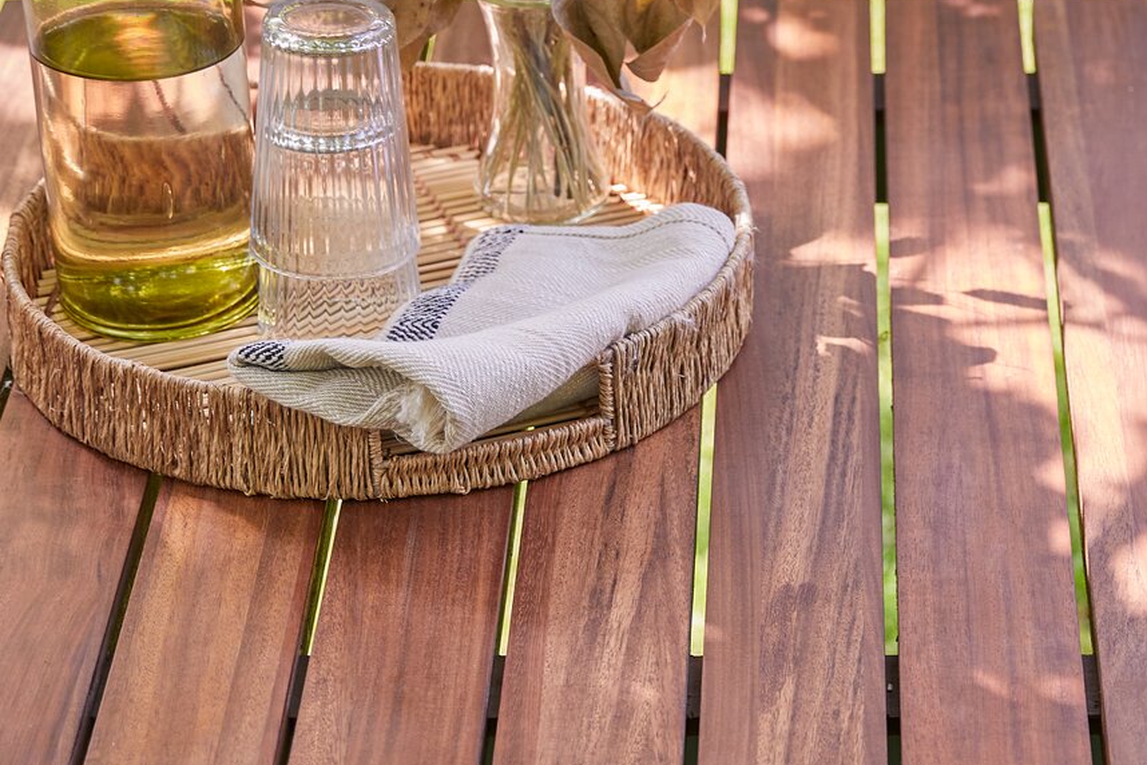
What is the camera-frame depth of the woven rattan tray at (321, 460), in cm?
254.1
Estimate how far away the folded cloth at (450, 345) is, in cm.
253.0
